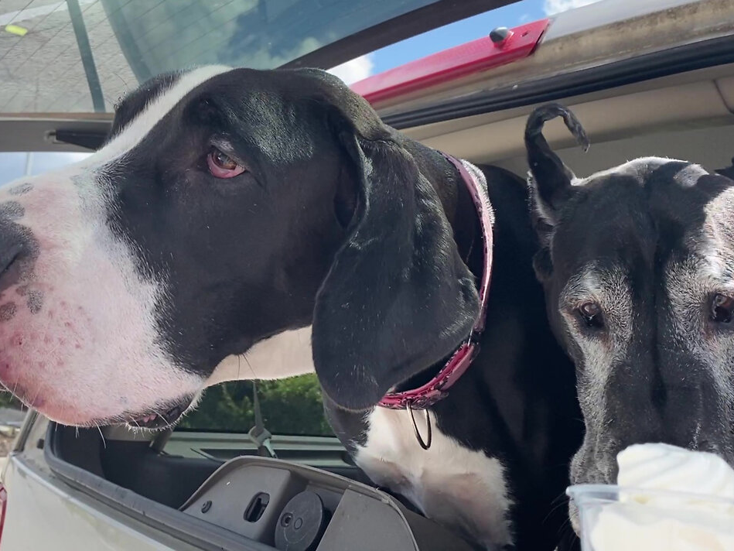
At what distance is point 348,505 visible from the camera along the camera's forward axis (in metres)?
1.47

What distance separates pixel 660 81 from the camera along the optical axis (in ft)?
7.51

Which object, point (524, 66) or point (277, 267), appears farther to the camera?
point (524, 66)

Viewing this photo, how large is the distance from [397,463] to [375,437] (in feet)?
0.37

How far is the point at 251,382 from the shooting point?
310cm

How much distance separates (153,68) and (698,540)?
222 cm

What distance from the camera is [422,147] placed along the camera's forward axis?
2371 millimetres

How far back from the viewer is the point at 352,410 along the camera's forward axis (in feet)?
5.97

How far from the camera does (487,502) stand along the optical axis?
7.71 feet

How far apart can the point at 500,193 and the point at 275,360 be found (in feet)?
3.22

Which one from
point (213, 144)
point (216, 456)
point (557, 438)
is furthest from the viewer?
point (216, 456)

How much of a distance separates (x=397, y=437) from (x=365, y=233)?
2.84 feet

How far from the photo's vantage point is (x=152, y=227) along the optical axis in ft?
5.72

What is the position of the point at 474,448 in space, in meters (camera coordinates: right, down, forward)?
(0.32, 0.52, 2.30)

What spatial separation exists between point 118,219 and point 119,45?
1.17 metres

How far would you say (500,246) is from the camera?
2.42 metres

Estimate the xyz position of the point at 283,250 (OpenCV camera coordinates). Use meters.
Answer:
(-0.22, -0.06, 1.94)

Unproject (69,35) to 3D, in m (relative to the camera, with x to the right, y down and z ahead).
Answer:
(-1.05, -0.85, 2.62)

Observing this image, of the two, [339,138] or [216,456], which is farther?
[216,456]

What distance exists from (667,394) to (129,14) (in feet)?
6.62

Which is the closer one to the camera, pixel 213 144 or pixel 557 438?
pixel 213 144

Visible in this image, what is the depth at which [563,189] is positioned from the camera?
2137 millimetres

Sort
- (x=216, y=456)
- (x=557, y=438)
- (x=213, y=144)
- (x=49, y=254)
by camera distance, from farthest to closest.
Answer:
(x=216, y=456)
(x=557, y=438)
(x=213, y=144)
(x=49, y=254)
